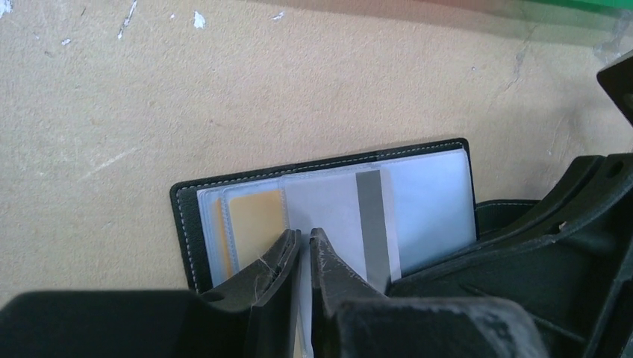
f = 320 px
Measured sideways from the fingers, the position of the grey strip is 0.032 m to the right.
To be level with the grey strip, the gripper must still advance 0.031 m.
